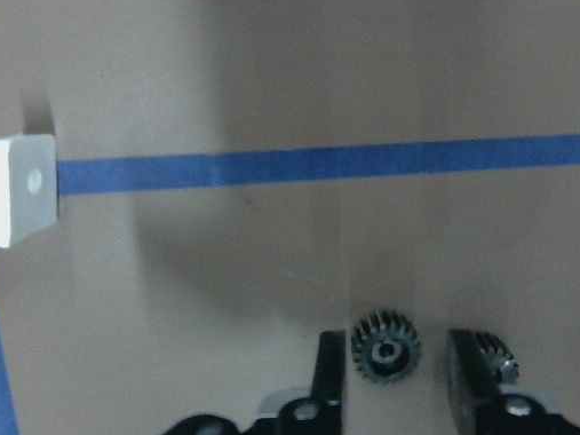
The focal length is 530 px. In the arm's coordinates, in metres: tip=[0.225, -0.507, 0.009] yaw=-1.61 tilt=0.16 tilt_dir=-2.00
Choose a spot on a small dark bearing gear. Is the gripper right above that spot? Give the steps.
Small dark bearing gear: at (387, 345)
Going straight down, the gripper lands at: (388, 343)
Gap right in the image ≈ 0.000 m
Gap up in the image ≈ -0.002 m
Image right, in the arm's axes = (cos(yaw), sin(yaw)) = (cos(-1.61), sin(-1.61)) = (-0.039, -0.999)
Image up, in the arm's axes = (-sin(yaw), cos(yaw)) = (0.999, -0.039)
Move = gap right × image right + gap up × image up = 0.000 × (-0.039, -0.999) + (-0.002) × (0.999, -0.039) = (-0.002, 0.000) m
New position = tip + move = (0.225, -0.507) + (-0.002, 0.000) = (0.223, -0.507) m
Distance to move = √((-0.002)² + 0.000²) = 0.002 m
Lined up (within 0.02 m)? 0.002 < 0.02, so yes
